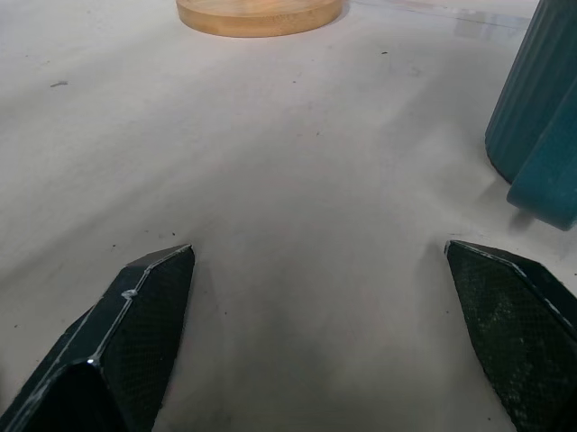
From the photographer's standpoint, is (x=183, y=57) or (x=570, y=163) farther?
(x=183, y=57)

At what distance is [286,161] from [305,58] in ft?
0.313

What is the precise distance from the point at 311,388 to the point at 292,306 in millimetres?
21

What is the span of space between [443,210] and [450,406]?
0.197 feet

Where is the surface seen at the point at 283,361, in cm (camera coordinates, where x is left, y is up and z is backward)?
(0.0, -3.5, -8.6)

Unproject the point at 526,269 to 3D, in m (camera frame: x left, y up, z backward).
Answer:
(-0.049, -0.011, -0.071)

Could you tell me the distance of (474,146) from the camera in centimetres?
13.8

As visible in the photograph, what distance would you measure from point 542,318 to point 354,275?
1.81 inches

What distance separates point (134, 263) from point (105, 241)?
0.135 ft

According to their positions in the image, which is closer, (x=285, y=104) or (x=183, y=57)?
(x=285, y=104)

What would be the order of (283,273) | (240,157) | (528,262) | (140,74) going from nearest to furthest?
(528,262) < (283,273) < (240,157) < (140,74)

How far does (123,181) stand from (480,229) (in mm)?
123

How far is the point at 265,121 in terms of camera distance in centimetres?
15.6

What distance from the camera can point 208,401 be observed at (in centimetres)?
8.0

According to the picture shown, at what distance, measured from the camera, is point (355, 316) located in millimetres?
93

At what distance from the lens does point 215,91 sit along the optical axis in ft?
0.580

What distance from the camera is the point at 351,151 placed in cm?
13.9

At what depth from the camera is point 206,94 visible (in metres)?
0.175

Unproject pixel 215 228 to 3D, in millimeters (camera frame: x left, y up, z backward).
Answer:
(22, -4, -114)

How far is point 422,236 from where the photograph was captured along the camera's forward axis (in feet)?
0.359

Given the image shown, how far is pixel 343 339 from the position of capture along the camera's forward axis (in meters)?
0.089

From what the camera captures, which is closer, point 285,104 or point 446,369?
point 446,369

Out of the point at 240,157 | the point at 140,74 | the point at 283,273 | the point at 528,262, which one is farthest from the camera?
the point at 140,74
